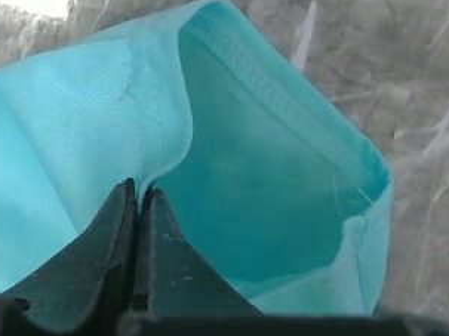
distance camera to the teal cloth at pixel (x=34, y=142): 170 millimetres
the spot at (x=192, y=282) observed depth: 87 millimetres
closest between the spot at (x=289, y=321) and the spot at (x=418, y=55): the spot at (x=289, y=321)
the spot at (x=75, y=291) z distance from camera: 81 millimetres
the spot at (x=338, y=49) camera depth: 201 millimetres
